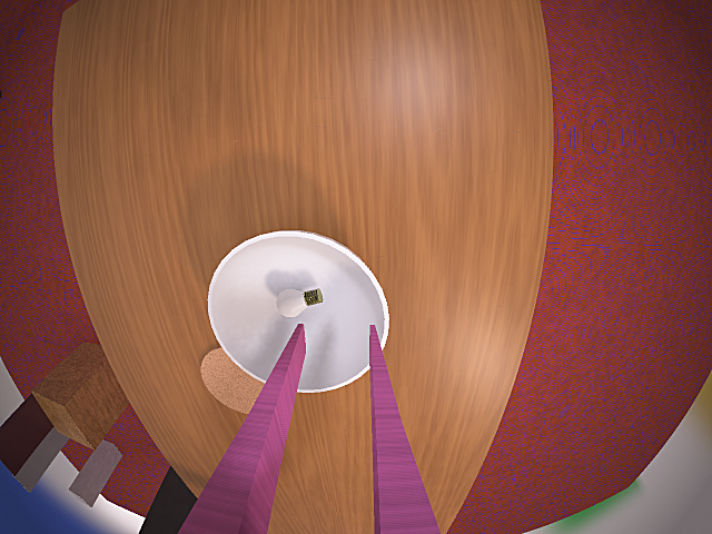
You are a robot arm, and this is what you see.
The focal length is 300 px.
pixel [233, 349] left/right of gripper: Left.
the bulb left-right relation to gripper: Left.
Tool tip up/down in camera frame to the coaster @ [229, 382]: Down.
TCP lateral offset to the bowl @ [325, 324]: 19 mm to the left.
